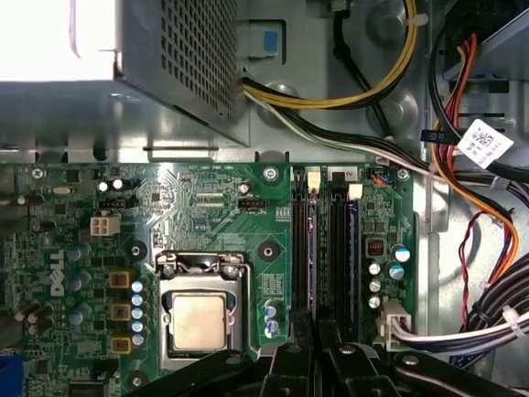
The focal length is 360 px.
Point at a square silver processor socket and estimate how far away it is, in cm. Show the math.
Position in the image: (198, 327)
Opposite edges: (198, 292), (198, 351)
Size in the image = 351 − 292 = 59 px
Physical size ≈ 3.3 cm
Distance = focal length × physical size / size in the image = 360 × 3.3 / 59 = 20.1 cm
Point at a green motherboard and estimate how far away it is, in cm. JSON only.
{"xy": [141, 269], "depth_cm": 20.3}
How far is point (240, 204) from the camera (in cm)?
19.3
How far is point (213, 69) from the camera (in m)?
0.129
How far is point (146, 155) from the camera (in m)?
0.208
